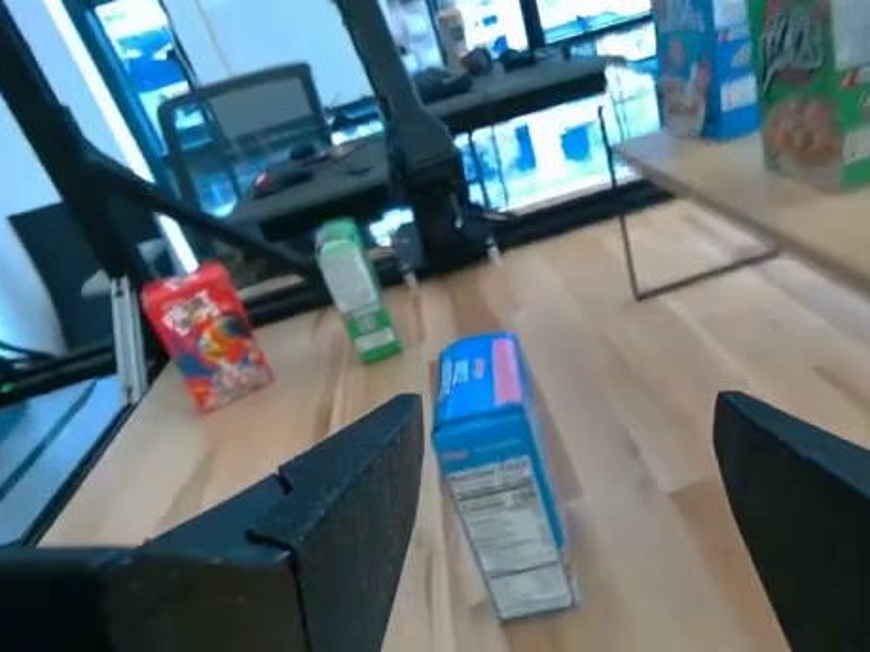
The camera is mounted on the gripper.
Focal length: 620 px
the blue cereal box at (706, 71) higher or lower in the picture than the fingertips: Higher.
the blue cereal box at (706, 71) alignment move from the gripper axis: 0.119 m to the right and 0.062 m up.
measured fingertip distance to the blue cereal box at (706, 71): 0.382 m.
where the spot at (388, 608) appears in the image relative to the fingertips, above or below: Below.
